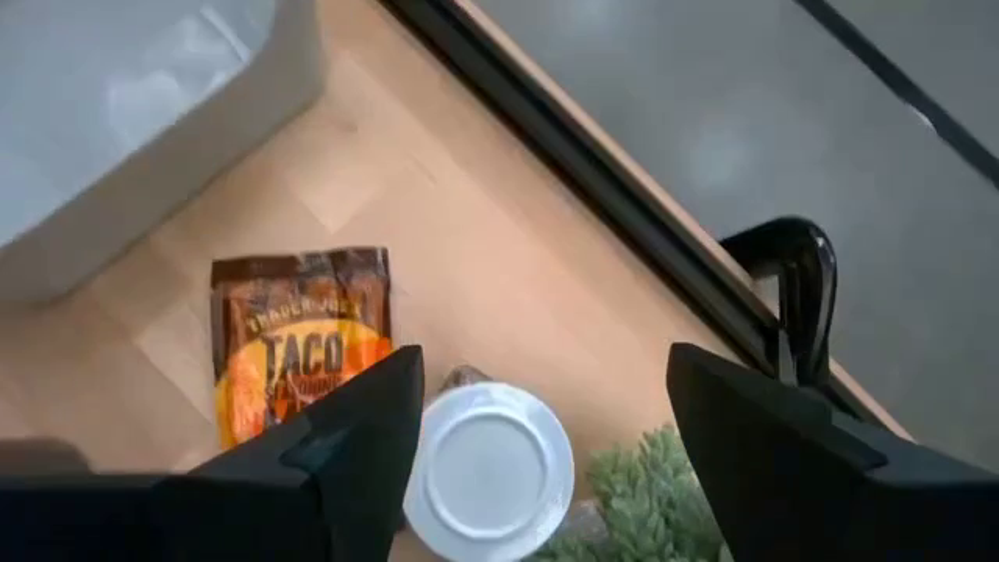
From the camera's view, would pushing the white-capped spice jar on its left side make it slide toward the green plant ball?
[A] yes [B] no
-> [A] yes
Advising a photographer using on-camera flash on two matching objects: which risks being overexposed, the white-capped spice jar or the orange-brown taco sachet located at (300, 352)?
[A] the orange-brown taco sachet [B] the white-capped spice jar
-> [B] the white-capped spice jar
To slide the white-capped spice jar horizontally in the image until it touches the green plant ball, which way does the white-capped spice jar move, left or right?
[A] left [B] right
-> [B] right
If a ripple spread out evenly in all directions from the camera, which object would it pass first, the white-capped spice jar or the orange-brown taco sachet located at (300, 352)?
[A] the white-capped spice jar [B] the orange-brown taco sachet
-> [A] the white-capped spice jar
